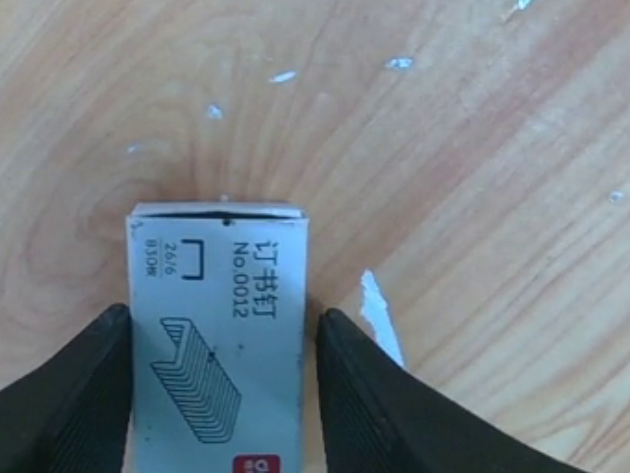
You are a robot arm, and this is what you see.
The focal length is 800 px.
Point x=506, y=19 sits 148 millimeters from the camera.
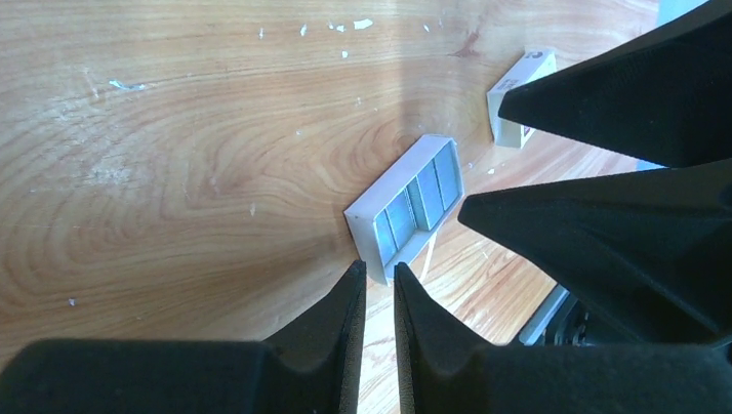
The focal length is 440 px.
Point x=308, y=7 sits 128 millimeters from the camera.
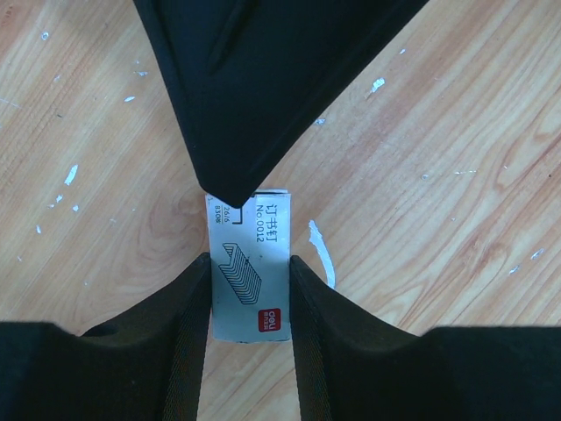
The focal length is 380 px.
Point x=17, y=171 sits 143 millimeters from the camera.
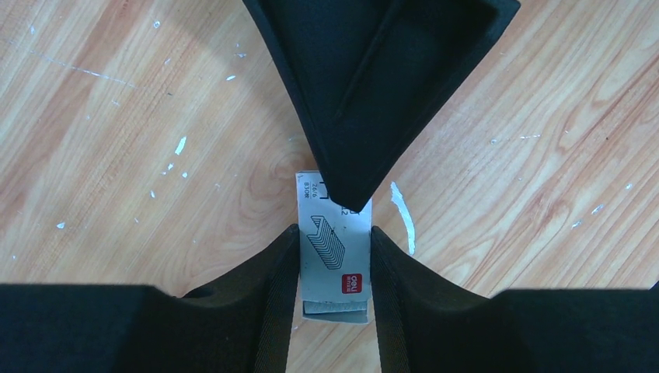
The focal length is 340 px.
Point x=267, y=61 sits 148 millimeters from the camera.
